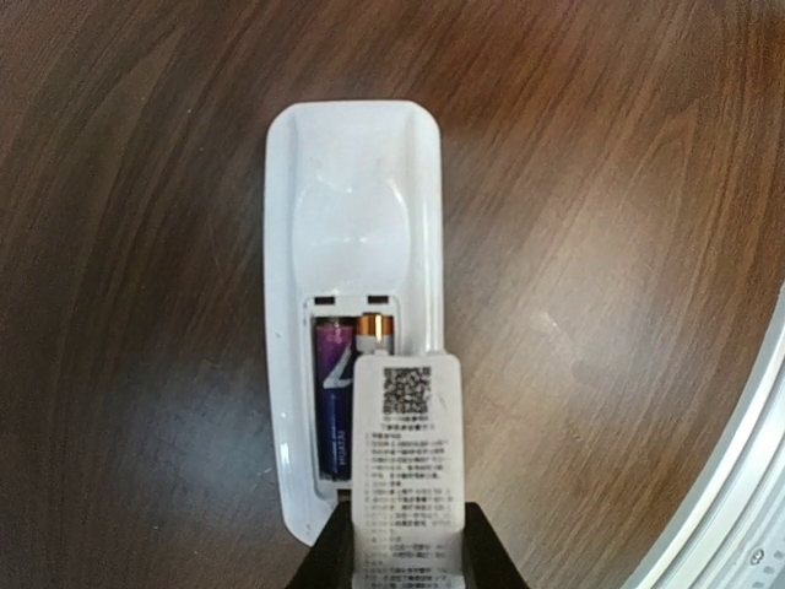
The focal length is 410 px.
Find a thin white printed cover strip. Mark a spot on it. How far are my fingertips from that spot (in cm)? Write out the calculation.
Where the fingertips would meet: pixel (407, 521), depth ≈ 9.3 cm
Thin white printed cover strip: pixel (407, 447), depth ≈ 8.2 cm
Forward = object depth - fingertip depth = 8.2 - 9.3 = -1.1 cm
Right of the fingertips ≈ 0.0 cm
Down from the fingertips ≈ -2.4 cm
Straight-line distance = √(forward² + right² + down²) = √((-1.1)² + 0.0² + (-2.4)²) = 2.6 cm
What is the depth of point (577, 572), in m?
0.136
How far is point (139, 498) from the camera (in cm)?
12.3
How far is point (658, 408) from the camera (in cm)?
13.3
